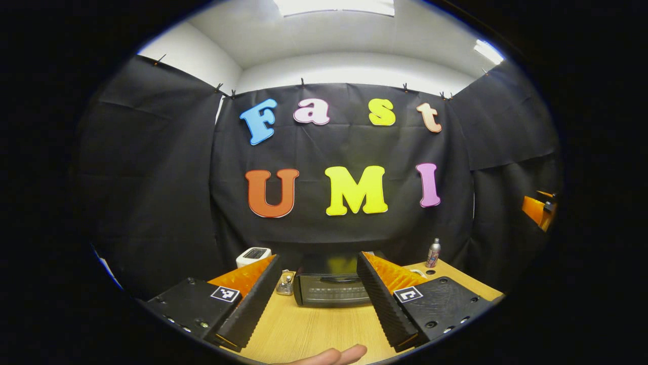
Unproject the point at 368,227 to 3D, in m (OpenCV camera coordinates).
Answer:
(0.235, 0.239, 0.774)

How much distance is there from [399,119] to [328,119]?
1.521 ft

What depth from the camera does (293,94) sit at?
86.7 cm

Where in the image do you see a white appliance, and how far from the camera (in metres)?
[253, 256], 0.563 metres

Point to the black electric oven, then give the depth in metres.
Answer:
(331, 286), 0.379 metres

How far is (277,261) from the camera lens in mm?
130

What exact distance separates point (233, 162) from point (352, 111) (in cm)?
77.1

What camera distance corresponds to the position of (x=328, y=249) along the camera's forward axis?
760mm

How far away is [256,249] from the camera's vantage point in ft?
2.11

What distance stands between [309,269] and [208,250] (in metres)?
0.63

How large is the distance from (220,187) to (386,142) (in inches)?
38.67

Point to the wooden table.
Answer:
[314,329]

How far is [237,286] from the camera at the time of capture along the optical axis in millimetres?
76

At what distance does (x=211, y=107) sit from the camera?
2.336ft

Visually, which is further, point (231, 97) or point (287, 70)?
point (287, 70)

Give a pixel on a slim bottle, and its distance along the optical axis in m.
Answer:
(433, 252), 0.542 m

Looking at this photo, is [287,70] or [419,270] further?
[287,70]

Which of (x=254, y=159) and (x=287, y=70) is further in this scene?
(x=287, y=70)

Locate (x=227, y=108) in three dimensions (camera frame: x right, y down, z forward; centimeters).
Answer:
(-63.3, -59.0, 83.1)

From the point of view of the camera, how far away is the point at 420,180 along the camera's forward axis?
2.569 feet

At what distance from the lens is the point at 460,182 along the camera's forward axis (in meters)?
0.72
